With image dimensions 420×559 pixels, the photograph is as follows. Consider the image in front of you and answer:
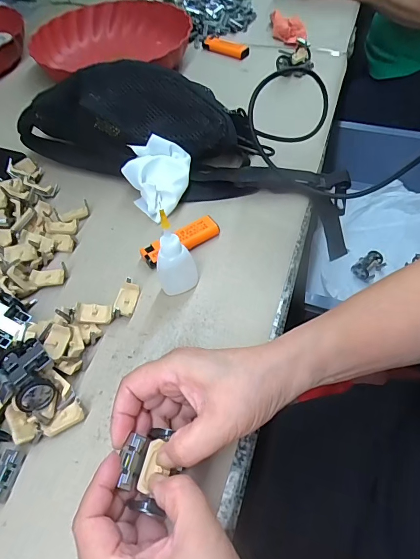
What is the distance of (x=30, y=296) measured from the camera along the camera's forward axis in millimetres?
364

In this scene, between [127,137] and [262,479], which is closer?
[262,479]

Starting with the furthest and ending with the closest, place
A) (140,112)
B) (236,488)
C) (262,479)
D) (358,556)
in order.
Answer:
(140,112) → (262,479) → (358,556) → (236,488)

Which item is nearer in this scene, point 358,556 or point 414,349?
point 414,349

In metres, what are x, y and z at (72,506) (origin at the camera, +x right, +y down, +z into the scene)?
(-0.094, 0.156, 0.263)

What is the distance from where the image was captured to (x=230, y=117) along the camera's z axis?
1.391ft

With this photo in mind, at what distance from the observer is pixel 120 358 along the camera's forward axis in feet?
1.06

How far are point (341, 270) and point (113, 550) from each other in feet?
1.86

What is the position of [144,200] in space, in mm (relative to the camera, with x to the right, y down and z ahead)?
(-70, -85, 415)

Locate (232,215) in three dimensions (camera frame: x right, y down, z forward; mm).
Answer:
(24, -69, 412)

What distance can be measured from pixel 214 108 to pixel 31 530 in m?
0.41

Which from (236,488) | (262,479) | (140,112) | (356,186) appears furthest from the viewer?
(356,186)

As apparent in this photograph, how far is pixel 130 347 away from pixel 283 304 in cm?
13.9

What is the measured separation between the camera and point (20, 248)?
1.241 feet

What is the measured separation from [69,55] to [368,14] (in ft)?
1.87

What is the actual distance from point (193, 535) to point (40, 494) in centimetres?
13.1

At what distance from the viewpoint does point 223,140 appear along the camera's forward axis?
1.373ft

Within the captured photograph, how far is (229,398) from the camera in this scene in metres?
0.23

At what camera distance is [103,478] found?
8.79 inches

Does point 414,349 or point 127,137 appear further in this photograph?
point 127,137

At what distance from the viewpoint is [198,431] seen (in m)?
0.23

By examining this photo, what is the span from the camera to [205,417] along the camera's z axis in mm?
231

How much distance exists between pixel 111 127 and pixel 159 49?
36.5cm
